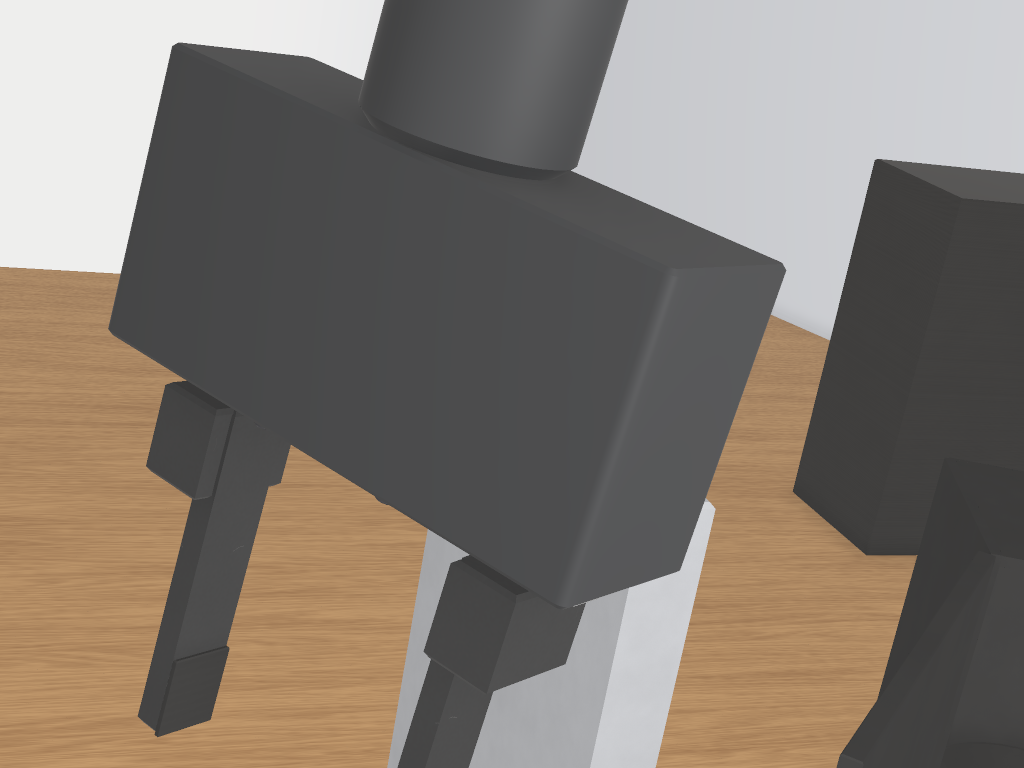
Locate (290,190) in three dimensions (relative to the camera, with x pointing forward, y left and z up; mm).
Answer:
(320, 43, 37)

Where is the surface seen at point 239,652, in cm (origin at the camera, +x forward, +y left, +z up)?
(262.3, 42.9, -42.3)

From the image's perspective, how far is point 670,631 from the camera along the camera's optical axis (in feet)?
4.216

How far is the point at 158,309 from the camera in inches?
13.57

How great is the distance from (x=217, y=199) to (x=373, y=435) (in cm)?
6.0

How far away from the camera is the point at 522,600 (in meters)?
0.307

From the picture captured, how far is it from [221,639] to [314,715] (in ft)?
7.100

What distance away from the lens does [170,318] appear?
0.343 m

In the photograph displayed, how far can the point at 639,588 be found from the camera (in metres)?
1.259

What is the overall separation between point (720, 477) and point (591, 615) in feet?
7.921

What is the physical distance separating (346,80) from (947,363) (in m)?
3.085

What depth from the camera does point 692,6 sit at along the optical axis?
5161mm

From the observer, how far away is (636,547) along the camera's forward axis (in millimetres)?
302

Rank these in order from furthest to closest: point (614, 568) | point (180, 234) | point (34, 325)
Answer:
1. point (34, 325)
2. point (180, 234)
3. point (614, 568)

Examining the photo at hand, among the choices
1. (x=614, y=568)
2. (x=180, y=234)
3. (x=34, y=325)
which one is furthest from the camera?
(x=34, y=325)

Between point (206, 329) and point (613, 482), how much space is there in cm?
9.9

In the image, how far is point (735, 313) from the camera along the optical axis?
0.294 m

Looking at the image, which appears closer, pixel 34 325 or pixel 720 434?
pixel 720 434

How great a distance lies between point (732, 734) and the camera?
2646 millimetres

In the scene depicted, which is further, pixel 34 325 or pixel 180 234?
pixel 34 325

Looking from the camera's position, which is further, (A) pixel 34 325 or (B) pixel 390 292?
(A) pixel 34 325

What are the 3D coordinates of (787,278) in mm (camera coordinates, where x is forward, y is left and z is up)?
(4985, -824, 316)

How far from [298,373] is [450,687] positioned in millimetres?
67
